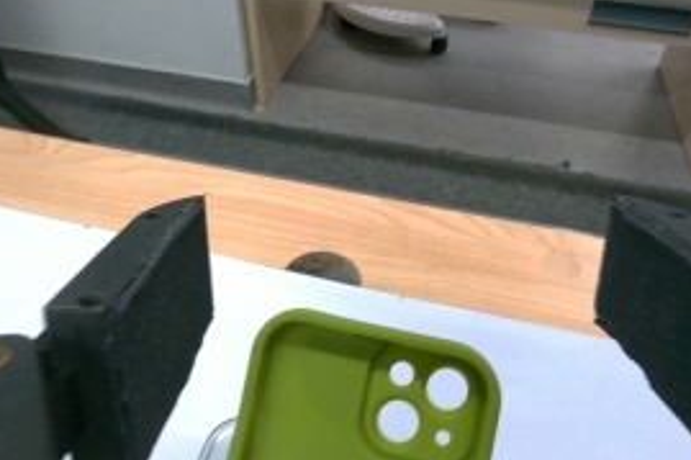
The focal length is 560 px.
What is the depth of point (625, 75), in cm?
175.7
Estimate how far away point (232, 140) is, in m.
1.48
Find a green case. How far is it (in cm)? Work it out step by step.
Position in the image: (371, 407)
Edges: (243, 402), (491, 448)
Apparent span = sqrt((491 - 243)^2 + (448 - 402)^2) = 252 px
Real span: about 7.5 cm
Depth = focal length * real span / apparent span = 560 * 7.5 / 252 = 16.7 cm
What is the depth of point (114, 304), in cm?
6.6
